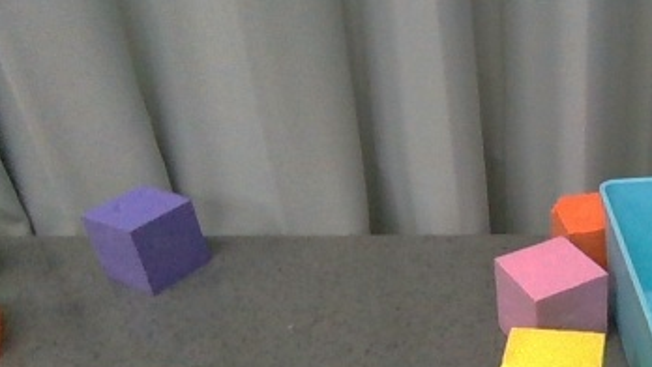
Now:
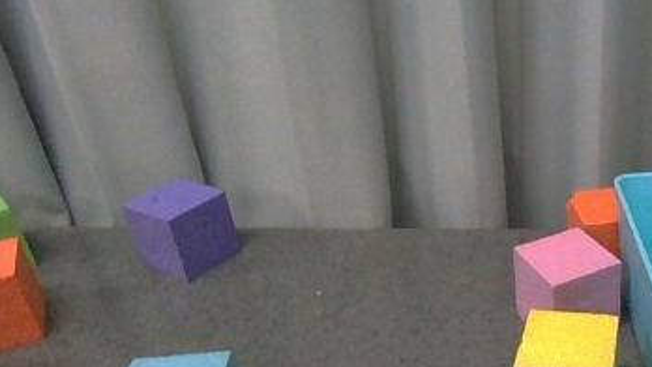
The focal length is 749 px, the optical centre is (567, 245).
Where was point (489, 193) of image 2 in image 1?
[470, 198]
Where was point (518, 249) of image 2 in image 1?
[499, 261]
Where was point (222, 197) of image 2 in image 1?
[187, 205]
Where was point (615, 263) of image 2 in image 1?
[601, 274]
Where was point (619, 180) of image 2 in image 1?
[604, 186]
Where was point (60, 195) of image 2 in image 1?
[19, 203]
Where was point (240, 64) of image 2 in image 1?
[205, 65]
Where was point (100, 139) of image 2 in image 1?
[58, 145]
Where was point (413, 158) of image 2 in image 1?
[390, 161]
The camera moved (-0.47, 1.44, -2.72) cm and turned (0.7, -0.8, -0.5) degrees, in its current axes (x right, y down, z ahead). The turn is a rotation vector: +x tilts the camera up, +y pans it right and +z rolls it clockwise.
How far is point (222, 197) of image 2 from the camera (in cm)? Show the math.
Match in image 1: (187, 205)
Lens distortion: small
Without the rotation = (187, 205) rotated by (-0.7, 0.8, 0.5) degrees = (201, 211)
Shift in x = 201 - 222 = -21 px
Pixels from centre = 201 - 567 = -366 px
Depth = (focal length × move right - pixels from centre × move ahead) / shift = (749 × (-0.47) - (-366) × (-2.72)) / (-21) = (-352.03 - 995.52) / (-21) = -1347.55 / (-21) = 64.2 cm
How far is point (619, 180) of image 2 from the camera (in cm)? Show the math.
Match in image 1: (604, 186)
Lens distortion: small
Without the rotation = (604, 186) rotated by (-0.7, 0.8, 0.5) degrees = (615, 196)
Shift in y = 196 - 180 = 16 px
Pixels from centre = 196 - 245 = -49 px
Depth = (focal length × move down - pixels from centre × move ahead) / shift = (749 × 1.44 - (-49) × (-2.72)) / 16 = (1078.56 - 133.28) / 16 = 945.28 / 16 = 59.1 cm
